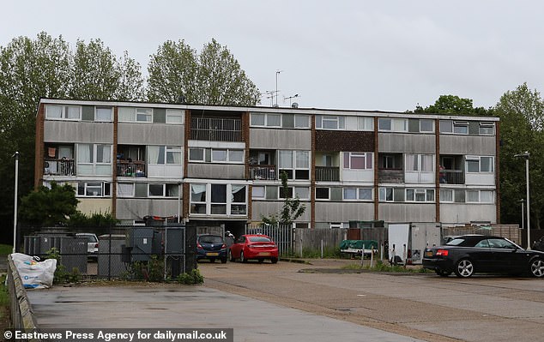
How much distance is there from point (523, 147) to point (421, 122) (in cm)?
1764

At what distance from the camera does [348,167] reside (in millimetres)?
56312

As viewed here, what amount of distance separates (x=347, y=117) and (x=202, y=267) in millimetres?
24840

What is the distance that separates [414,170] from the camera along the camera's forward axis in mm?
57281

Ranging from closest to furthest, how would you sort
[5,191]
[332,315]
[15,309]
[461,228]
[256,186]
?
[15,309], [332,315], [461,228], [256,186], [5,191]

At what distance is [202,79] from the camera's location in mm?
68062

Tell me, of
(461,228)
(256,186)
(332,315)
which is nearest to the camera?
(332,315)

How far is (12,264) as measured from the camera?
684 inches

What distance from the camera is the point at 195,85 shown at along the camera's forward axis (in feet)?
223

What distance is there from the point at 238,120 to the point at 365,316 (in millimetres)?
40536

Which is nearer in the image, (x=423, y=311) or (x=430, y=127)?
(x=423, y=311)

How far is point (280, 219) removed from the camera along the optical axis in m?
53.7

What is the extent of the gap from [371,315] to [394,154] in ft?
141

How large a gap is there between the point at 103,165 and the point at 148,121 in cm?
407

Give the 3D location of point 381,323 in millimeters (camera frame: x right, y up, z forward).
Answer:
(1876, -2619, 14125)

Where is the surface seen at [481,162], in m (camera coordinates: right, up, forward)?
(14.88, 0.61, 58.41)

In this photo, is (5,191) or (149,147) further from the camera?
(5,191)

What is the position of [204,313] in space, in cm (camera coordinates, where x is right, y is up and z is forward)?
(-120, -254, 1470)

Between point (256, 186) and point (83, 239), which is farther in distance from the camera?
point (256, 186)

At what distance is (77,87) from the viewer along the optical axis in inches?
2591

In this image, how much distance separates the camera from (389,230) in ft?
108

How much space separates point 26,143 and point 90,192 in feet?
49.4

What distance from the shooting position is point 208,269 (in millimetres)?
32469
